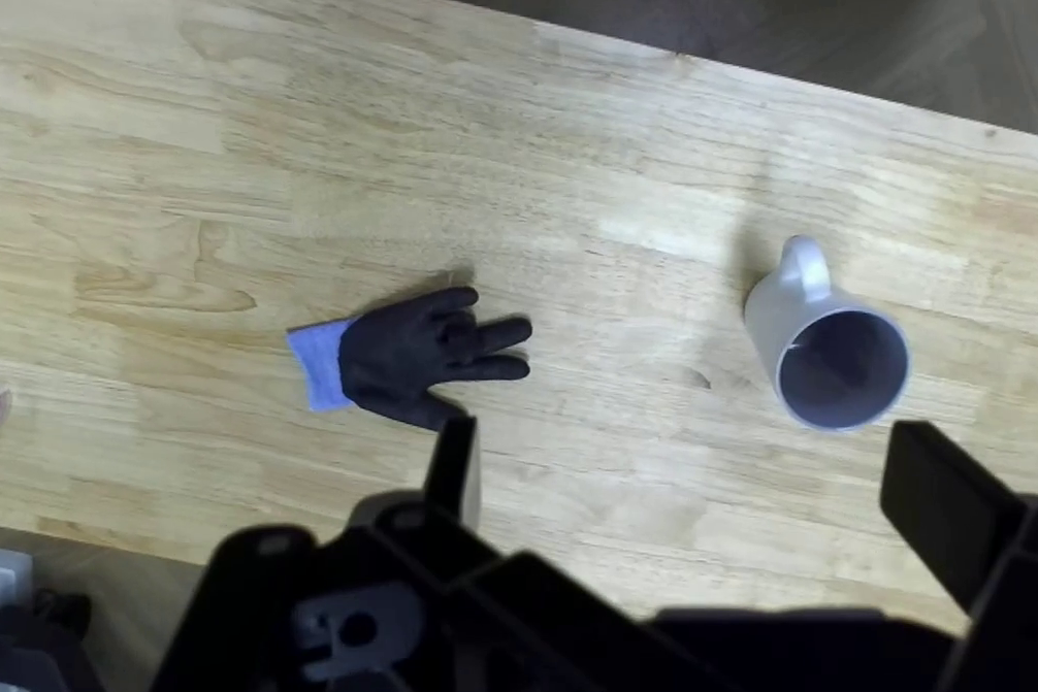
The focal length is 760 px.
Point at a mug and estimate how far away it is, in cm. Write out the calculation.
Pixel: (832, 346)
Opposite edges: (758, 282), (885, 411)
Size in pixels = sqrt((885 - 758)^2 + (411 - 282)^2) = 181 px
Actual size ≈ 13.0 cm
Distance from the camera = focal length * actual size / size in pixels = 760 * 13.0 / 181 = 54.6 cm
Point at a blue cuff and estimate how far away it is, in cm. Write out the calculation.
Pixel: (314, 340)
Opposite edges: (320, 324), (337, 408)
Size in pixels = sqrt((337 - 320)^2 + (408 - 324)^2) = 86 px
Actual size ≈ 7.2 cm
Distance from the camera = focal length * actual size / size in pixels = 760 * 7.2 / 86 = 63.6 cm
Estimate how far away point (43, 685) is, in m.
1.414
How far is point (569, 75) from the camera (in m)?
0.534
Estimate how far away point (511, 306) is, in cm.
59.7
